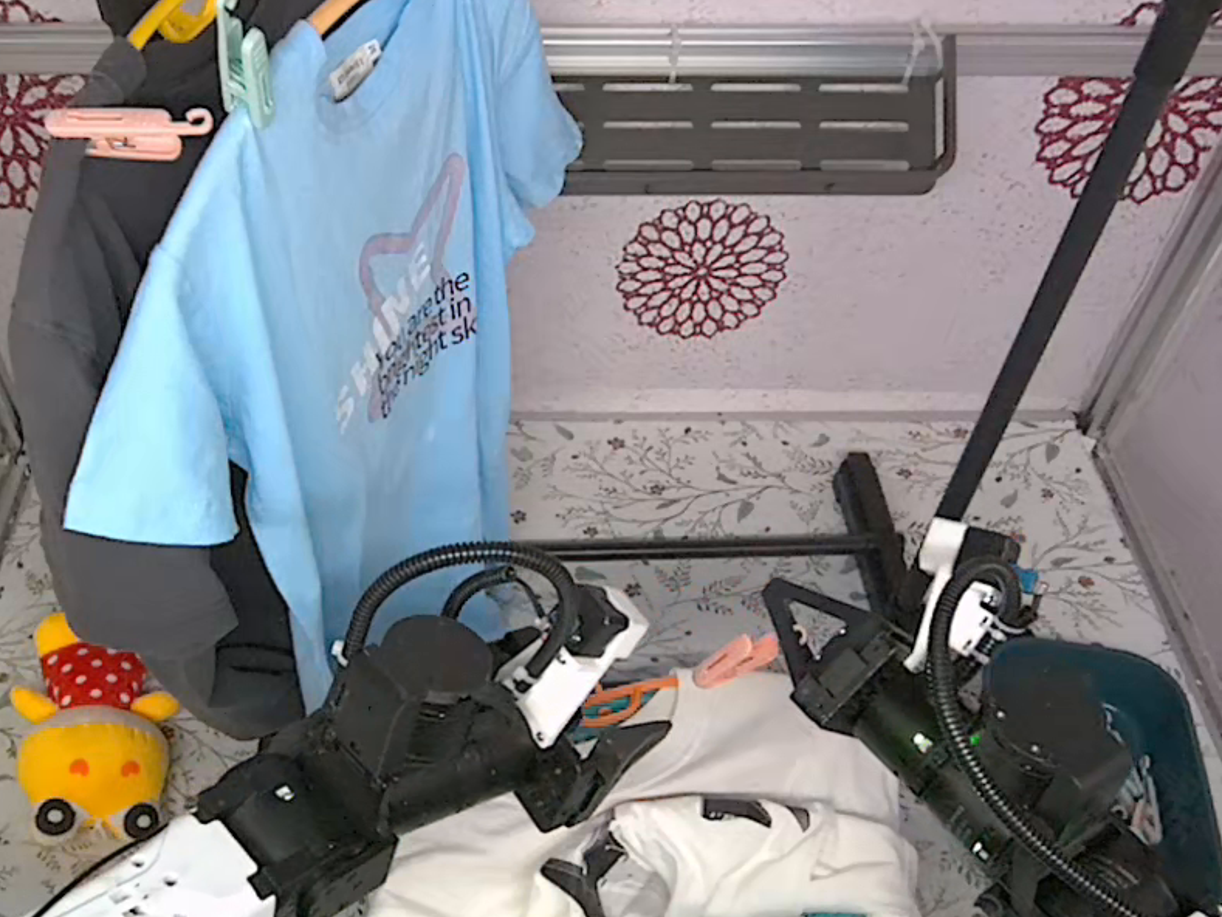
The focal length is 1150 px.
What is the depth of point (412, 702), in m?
0.550
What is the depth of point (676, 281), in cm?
116.1
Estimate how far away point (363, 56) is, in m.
0.678
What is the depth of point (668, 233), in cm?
111.6
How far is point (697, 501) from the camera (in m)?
1.172
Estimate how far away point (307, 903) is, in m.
0.547
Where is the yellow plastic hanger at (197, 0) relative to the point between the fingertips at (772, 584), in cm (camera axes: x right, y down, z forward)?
-33.6, -32.0, -11.4
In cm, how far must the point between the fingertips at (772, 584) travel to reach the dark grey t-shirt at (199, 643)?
36.7
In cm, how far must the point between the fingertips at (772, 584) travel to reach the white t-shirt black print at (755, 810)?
17.1
